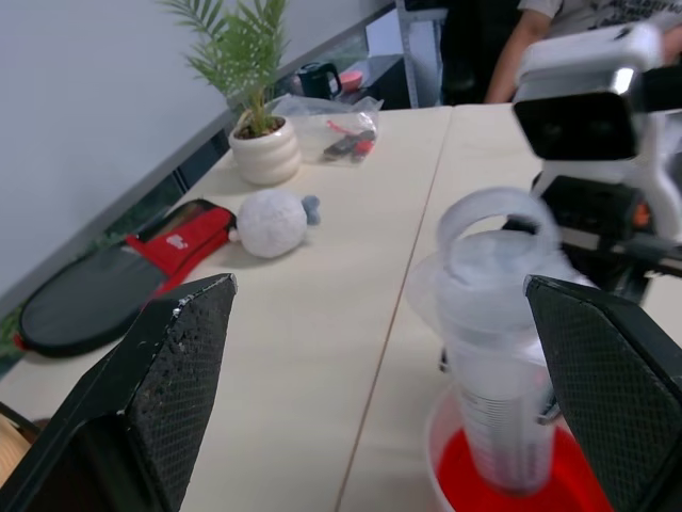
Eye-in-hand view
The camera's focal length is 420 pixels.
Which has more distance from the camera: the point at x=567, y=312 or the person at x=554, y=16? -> The person at x=554, y=16
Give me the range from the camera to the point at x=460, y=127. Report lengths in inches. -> Roughly 25.8 inches
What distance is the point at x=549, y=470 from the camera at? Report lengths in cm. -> Roughly 21.0 centimetres
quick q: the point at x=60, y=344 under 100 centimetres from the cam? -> Yes
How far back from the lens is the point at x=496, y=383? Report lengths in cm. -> Roughly 15.5 centimetres
